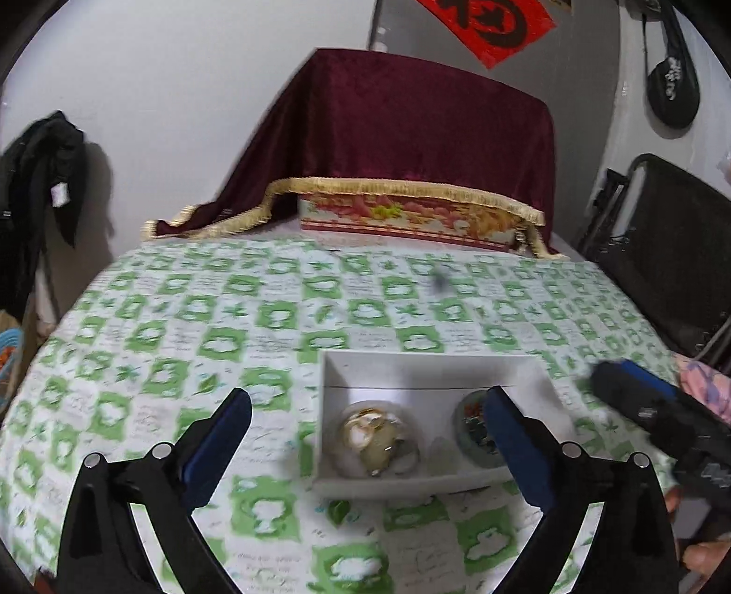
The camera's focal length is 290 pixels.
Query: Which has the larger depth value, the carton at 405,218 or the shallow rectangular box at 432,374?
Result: The carton is the more distant one.
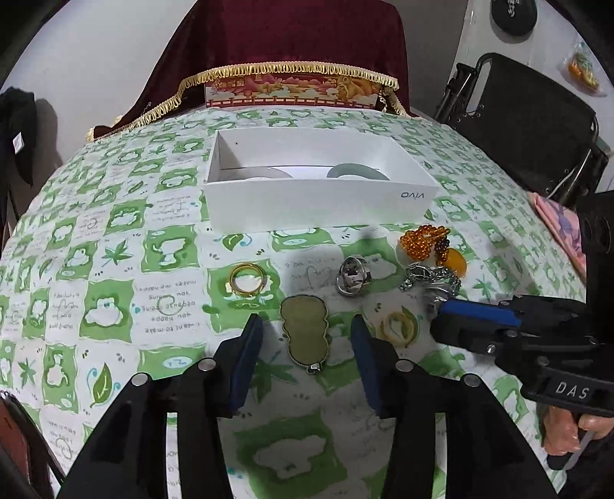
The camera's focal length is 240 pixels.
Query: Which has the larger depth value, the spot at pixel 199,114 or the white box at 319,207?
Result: The spot at pixel 199,114 is the more distant one.
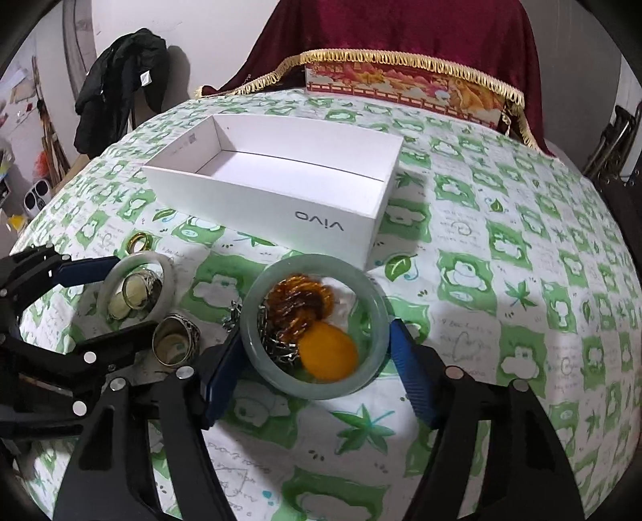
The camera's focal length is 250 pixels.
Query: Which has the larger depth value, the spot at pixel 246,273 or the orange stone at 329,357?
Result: The spot at pixel 246,273 is the more distant one.
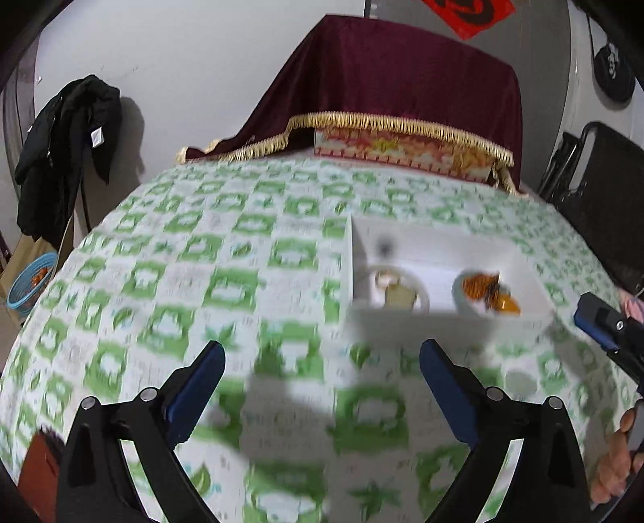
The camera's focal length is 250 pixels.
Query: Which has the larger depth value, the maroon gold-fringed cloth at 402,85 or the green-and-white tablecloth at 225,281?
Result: The maroon gold-fringed cloth is the more distant one.
